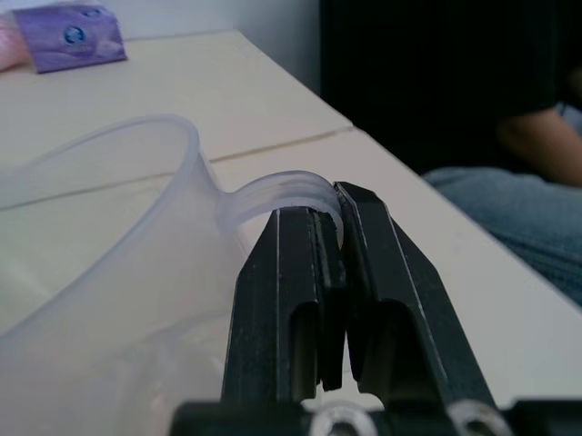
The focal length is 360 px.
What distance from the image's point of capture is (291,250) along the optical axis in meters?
0.066

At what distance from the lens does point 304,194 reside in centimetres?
8.5

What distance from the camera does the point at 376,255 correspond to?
0.064 metres

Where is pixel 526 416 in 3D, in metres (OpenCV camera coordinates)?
(0.036, 0.030, 0.053)

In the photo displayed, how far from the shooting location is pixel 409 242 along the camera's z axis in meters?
0.068

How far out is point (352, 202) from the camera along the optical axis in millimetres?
76

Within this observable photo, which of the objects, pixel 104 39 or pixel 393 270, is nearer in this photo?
pixel 393 270

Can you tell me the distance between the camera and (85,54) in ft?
1.666

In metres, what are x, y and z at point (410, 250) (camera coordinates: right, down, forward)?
(0.022, 0.007, 0.067)

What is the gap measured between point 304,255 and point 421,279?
0.021 metres

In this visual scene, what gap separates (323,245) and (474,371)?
0.033 m

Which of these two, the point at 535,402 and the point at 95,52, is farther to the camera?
the point at 95,52

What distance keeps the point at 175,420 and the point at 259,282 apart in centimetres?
2.4

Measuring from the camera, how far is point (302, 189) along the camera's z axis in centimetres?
8.7

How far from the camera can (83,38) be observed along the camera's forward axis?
502 millimetres

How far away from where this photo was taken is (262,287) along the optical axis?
0.061 meters

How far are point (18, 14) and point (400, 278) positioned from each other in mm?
643

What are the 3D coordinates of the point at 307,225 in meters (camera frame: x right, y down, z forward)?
(0.003, 0.002, 0.072)

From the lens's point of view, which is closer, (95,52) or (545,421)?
(545,421)
